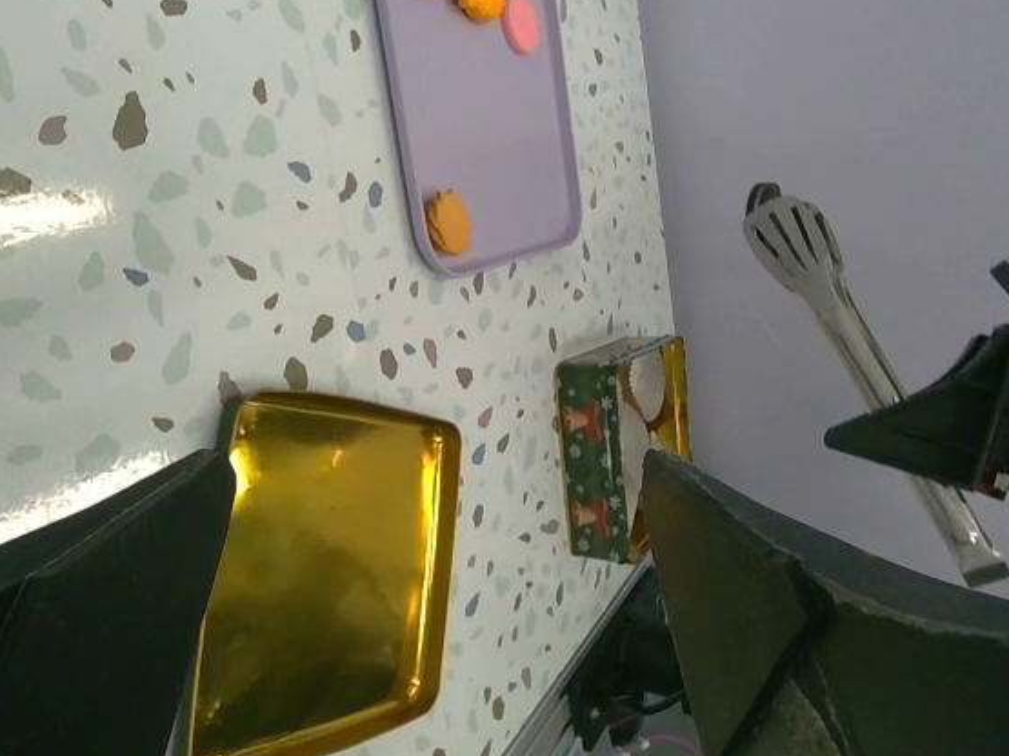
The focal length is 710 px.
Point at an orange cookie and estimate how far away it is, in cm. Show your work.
Location: (451, 229)
Opposite edges: (439, 194), (458, 252)
Apparent size = sqrt((458 - 439)**2 + (252 - 194)**2) = 61 px
Physical size ~ 3.8 cm
Depth = focal length * physical size / apparent size = 710 * 3.8 / 61 = 44.2 cm
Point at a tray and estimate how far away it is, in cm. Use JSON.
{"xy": [480, 109], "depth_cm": 49.9}
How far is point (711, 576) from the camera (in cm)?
10.6
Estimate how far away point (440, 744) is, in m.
0.452
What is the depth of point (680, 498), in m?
0.121
